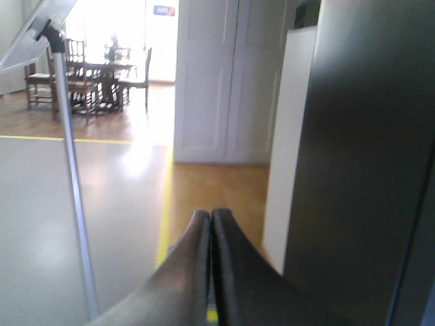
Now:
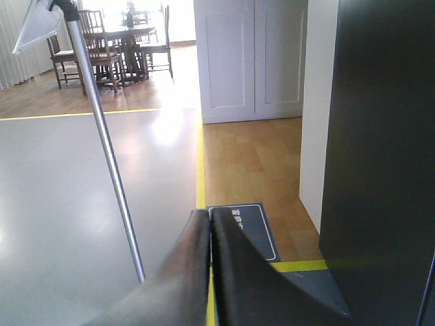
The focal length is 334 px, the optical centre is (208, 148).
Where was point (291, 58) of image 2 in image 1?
[263, 110]
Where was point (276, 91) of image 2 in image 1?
[247, 138]
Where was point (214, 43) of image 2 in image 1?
[193, 87]
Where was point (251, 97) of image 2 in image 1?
[222, 141]
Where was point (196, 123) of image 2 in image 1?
[166, 161]
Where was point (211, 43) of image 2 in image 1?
[190, 86]
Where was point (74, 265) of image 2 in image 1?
[18, 299]
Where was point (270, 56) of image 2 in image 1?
[244, 105]
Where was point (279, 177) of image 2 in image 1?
[243, 223]
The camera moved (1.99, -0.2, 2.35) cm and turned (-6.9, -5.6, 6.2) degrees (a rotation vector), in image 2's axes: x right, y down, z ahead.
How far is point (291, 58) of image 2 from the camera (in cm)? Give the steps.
Match in image 1: (263, 110)
Lens distortion: small
Corrected for the turn = (263, 110) rotated by (6.9, 5.6, -6.2) degrees = (292, 59)
Disparity in x = 292 − 291 = 1 px, too small to triangulate
Depth ≈ 259.0 cm
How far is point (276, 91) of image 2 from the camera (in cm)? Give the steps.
Match in image 1: (247, 138)
Lens distortion: small
Corrected for the turn = (247, 138) rotated by (6.9, 5.6, -6.2) degrees = (278, 91)
Disparity in x = 278 − 276 = 2 px, too small to triangulate
Depth ≈ 272.5 cm
